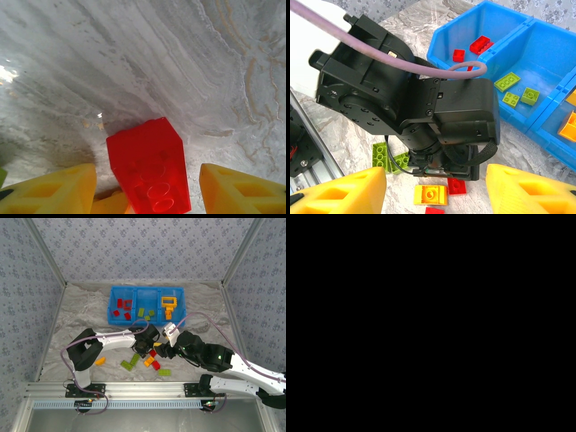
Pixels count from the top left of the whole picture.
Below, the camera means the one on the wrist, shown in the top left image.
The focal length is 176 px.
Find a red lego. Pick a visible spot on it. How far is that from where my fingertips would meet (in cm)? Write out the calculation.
Where the fingertips would meet: at (147, 173), depth ~ 9.3 cm
Red lego: at (149, 171), depth ~ 8.2 cm
Forward = object depth - fingertip depth = 8.2 - 9.3 = -1.1 cm
Right of the fingertips ~ 0.1 cm
Down from the fingertips ~ -0.5 cm
Total distance = sqrt(forward**2 + right**2 + down**2) = sqrt((-1.1)**2 + 0.1**2 + (-0.5)**2) = 1.2 cm
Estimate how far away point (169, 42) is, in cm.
7.5
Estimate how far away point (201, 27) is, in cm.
7.6
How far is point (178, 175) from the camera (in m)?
0.09
